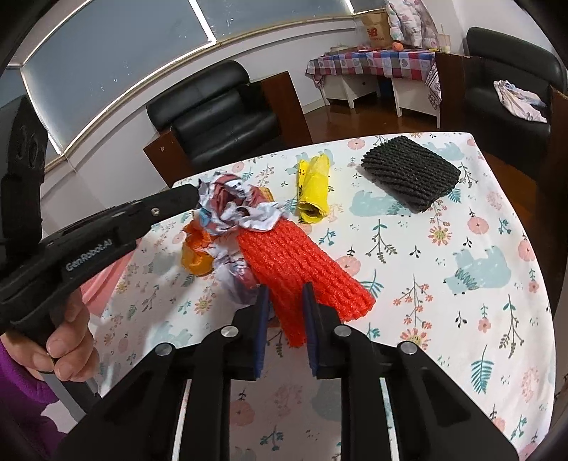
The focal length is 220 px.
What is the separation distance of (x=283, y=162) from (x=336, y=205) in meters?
0.124

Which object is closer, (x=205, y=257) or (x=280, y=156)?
(x=205, y=257)

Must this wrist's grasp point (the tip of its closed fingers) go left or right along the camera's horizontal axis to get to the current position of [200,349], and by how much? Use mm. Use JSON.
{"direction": "left", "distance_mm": 31}

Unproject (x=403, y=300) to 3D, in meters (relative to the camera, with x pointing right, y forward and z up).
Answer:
(0.083, 0.131, -0.047)

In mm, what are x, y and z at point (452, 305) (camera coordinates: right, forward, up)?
(115, 111, -50)

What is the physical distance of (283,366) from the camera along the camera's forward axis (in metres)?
0.130

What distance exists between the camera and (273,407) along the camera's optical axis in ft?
0.361

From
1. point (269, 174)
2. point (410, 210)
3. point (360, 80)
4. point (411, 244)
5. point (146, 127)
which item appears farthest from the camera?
point (360, 80)

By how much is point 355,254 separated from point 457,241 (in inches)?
3.60

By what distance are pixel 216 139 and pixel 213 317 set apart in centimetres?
118.1

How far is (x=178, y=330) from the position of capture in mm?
180

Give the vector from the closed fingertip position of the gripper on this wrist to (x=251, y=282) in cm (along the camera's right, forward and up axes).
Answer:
(-2.5, 2.3, 0.2)

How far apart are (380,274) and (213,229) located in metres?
0.129

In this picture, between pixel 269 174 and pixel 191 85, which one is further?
pixel 191 85

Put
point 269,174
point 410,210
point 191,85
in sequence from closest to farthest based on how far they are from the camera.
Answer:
point 410,210 → point 269,174 → point 191,85

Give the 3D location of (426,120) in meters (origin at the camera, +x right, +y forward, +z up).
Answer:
(1.033, 1.191, 0.829)

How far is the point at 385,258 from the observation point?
15.9 cm

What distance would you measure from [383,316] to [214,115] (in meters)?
1.591

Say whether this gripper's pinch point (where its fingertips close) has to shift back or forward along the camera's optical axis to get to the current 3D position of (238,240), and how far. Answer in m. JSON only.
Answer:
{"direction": "forward", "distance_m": 0.019}

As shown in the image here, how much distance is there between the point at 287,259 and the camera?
138 mm

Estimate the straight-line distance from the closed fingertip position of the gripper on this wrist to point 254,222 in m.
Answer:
0.053

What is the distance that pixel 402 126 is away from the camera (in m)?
1.238

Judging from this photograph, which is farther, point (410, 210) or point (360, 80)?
point (360, 80)

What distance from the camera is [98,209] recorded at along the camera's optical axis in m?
1.395

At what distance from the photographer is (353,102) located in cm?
168.0

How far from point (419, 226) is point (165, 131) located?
129.0 centimetres

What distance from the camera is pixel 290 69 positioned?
1.619 m
